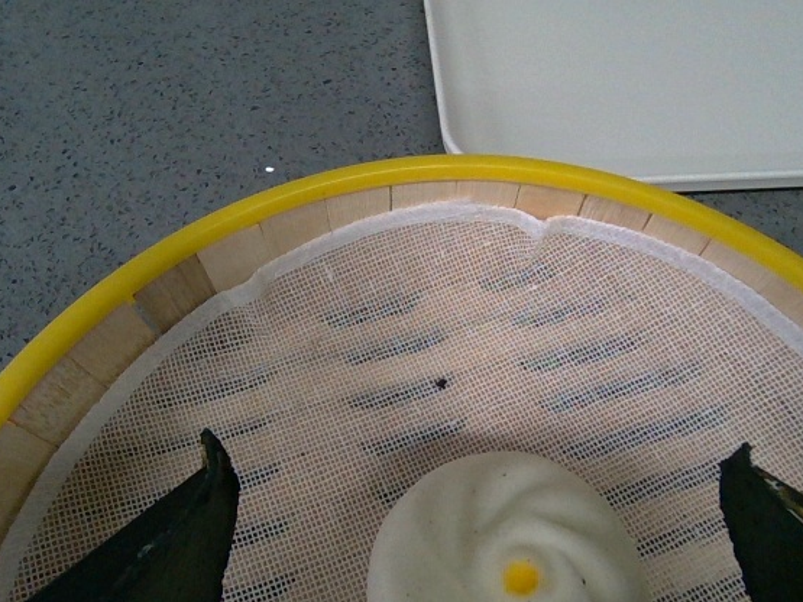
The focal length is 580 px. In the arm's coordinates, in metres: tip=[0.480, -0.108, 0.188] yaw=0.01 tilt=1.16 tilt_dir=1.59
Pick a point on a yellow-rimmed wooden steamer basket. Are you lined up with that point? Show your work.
Yellow-rimmed wooden steamer basket: at (369, 324)
Spot straight below the gripper: (473, 491)
Error right in the image ≈ -0.025 m
Error up in the image ≈ 0.057 m
Image right, in the arm's axes = (cos(yaw), sin(yaw)) = (cos(0.01), sin(0.01)) = (1.000, 0.010)
Image up, in the arm's axes = (-sin(yaw), cos(yaw)) = (-0.010, 1.000)
Move = error right * image right + error up * image up = -0.025 * (1.000, 0.010) + 0.057 * (-0.010, 1.000) = (-0.026, 0.057) m
Target = tip + move = (0.480, -0.108) + (-0.026, 0.057) = (0.454, -0.051) m
Distance to move = sqrt((-0.026)^2 + 0.057^2) = 0.063 m
Lined up (within 0.02 m)? 0.063 >= 0.02, so no
